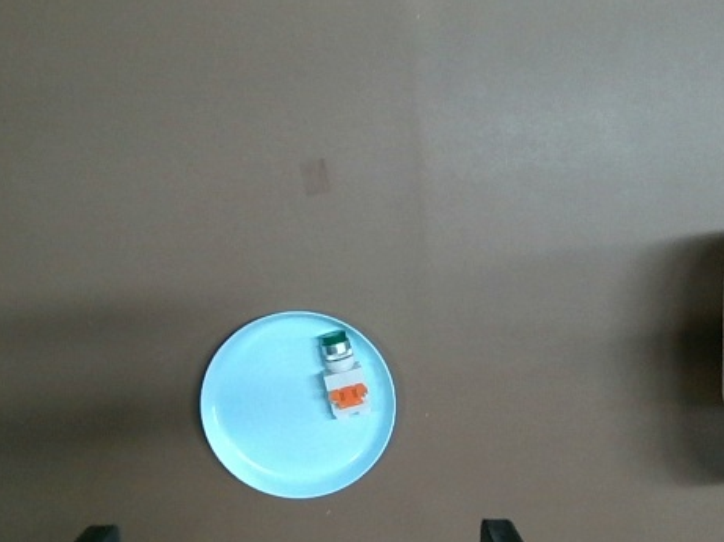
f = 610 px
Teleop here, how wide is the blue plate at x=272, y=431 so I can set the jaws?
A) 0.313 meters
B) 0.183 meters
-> B
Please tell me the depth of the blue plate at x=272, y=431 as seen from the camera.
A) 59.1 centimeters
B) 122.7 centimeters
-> A
